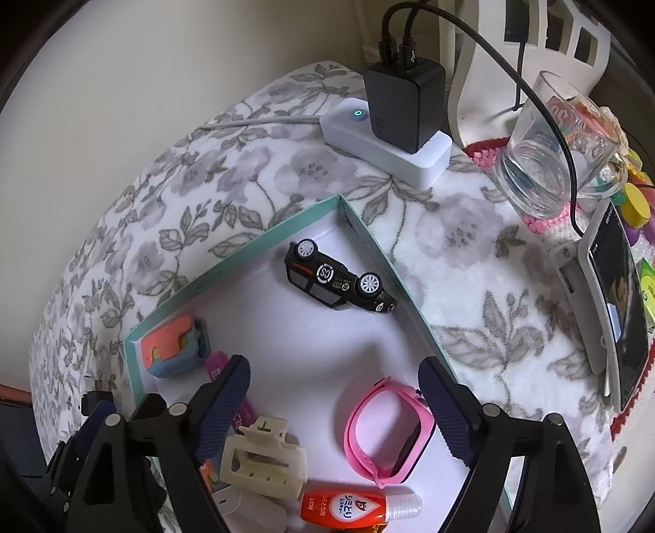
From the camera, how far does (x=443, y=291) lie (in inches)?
6.12

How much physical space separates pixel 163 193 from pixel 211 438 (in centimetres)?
31.4

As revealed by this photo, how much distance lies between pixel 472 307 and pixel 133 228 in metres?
0.387

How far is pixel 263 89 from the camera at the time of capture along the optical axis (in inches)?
11.15

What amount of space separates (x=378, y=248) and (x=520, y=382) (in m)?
0.132

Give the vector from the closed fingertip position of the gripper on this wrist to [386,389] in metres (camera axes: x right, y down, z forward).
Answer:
(0.030, 0.021, 0.005)

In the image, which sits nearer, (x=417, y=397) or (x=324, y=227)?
(x=417, y=397)

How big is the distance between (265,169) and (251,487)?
0.262 metres

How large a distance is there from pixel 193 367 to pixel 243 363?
0.103 meters

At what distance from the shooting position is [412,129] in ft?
0.442

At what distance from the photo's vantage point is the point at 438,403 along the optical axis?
0.086 m

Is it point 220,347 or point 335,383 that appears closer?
point 335,383

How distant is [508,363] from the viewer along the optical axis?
0.131 metres

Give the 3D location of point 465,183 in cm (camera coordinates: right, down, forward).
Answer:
(11.1, -8.8, 17.4)

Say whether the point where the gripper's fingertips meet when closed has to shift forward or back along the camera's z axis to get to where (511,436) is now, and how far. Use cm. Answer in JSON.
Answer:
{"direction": "back", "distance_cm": 7.7}

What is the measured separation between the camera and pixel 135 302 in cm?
21.7

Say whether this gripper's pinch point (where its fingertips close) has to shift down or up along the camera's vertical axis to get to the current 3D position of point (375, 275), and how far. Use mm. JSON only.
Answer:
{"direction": "up", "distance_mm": 44}

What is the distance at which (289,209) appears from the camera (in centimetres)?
20.1

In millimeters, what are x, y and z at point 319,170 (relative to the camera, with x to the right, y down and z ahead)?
(-12, -105, 207)

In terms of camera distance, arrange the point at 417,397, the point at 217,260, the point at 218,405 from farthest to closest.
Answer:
the point at 217,260, the point at 417,397, the point at 218,405

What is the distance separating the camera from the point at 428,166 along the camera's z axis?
157 millimetres

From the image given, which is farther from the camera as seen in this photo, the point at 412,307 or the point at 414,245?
the point at 414,245

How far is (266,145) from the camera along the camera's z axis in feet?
0.765

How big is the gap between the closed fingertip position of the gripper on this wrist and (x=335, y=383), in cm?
3.3

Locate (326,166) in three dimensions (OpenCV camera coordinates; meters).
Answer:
(-0.005, -0.109, 0.206)

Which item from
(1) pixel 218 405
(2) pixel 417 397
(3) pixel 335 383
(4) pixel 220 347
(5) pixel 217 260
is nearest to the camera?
(1) pixel 218 405

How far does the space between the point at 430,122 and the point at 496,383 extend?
17.9 centimetres
